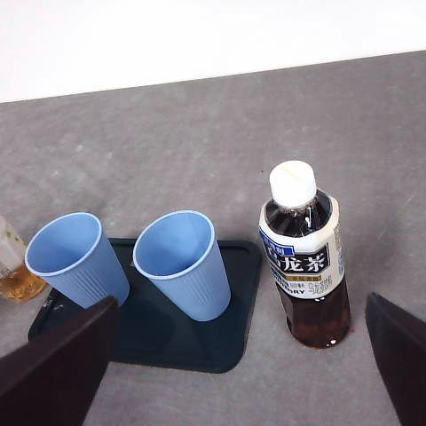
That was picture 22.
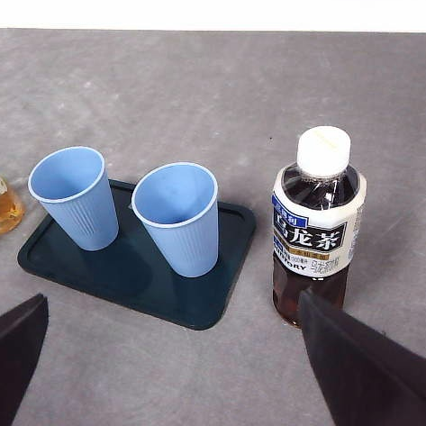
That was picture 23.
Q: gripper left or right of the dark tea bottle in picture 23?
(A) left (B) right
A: A
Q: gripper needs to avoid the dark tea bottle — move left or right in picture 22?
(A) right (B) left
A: B
